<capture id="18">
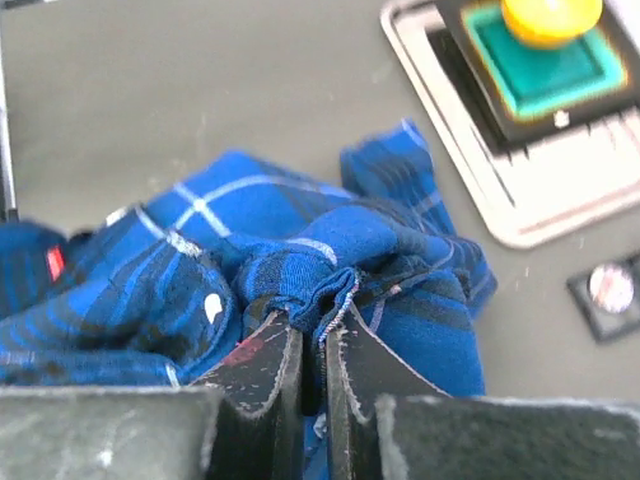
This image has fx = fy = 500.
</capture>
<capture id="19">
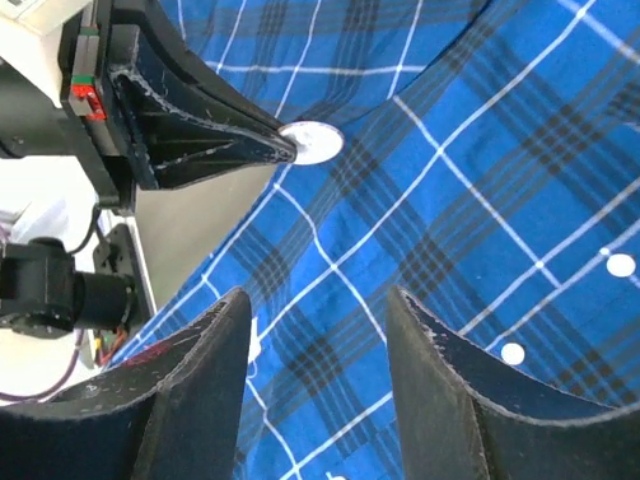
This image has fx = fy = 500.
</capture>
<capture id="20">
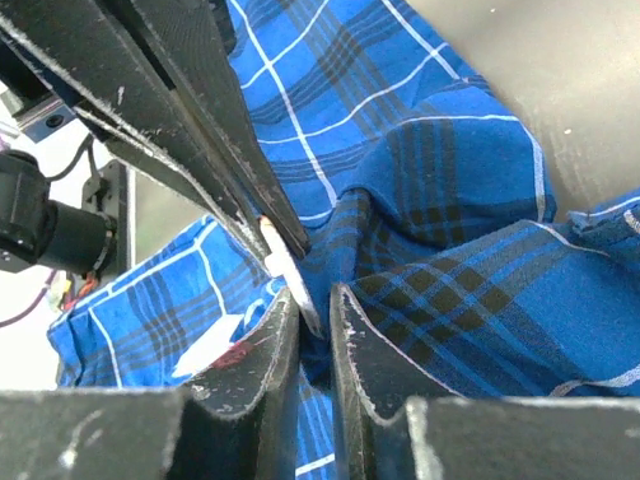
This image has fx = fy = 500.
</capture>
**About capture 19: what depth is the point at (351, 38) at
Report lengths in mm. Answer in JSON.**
{"value_mm": 437}

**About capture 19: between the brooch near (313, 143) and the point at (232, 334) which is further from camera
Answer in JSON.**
{"value": "brooch near (313, 143)"}

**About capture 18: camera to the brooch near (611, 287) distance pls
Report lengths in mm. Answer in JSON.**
{"value_mm": 511}

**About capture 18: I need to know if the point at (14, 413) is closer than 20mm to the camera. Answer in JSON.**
{"value": false}

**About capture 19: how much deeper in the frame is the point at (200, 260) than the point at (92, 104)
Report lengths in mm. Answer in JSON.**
{"value_mm": 337}

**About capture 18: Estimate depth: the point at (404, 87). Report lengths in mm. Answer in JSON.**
{"value_mm": 594}

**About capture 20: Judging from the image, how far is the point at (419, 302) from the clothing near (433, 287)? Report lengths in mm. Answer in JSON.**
{"value_mm": 6}

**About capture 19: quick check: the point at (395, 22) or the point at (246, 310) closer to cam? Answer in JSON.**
{"value": "point at (246, 310)"}

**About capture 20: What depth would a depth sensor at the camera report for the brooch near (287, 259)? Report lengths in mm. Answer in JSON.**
{"value_mm": 138}

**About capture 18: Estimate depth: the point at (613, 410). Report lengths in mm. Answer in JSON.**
{"value_mm": 34}

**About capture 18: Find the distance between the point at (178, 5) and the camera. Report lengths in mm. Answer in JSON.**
{"value_mm": 633}

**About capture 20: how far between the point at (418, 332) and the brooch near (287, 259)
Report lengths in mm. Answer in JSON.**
{"value_mm": 48}

